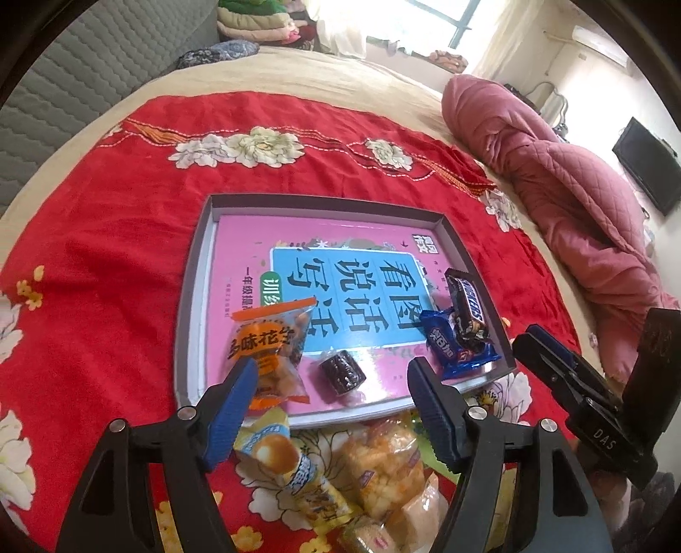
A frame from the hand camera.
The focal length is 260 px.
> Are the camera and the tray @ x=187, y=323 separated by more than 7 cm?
Yes.
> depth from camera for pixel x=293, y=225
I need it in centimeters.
28.3 cm, roughly.
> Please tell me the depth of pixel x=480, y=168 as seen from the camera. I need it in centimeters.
45.5 cm.
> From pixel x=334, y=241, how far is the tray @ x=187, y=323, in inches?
I get 6.9 in.
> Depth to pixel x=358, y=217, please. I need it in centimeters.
About 31.0 cm.
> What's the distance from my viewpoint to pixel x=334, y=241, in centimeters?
It's about 28.5 cm away.
